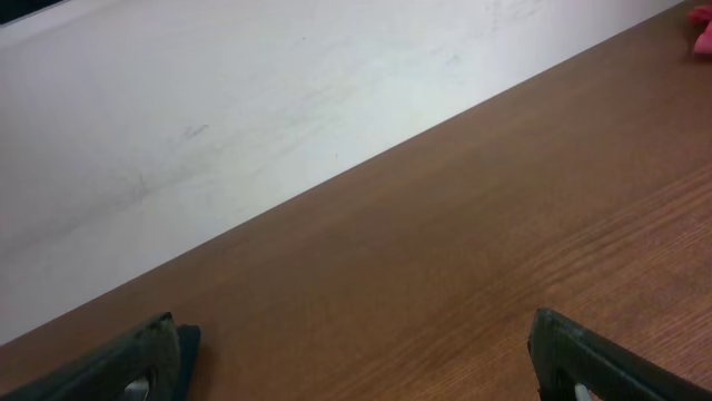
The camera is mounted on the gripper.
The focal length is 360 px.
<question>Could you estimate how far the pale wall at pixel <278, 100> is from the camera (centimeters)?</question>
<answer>57.3 cm, roughly.</answer>
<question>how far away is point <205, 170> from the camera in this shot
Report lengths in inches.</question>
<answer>22.7 in or so.</answer>
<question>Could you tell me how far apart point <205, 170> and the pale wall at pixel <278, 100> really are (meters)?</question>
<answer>Around 0.163 m.</answer>
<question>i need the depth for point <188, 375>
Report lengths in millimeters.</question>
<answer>It's 354 mm away.</answer>
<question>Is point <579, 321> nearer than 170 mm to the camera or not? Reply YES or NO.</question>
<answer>NO</answer>
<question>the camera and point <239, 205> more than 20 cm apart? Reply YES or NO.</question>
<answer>YES</answer>
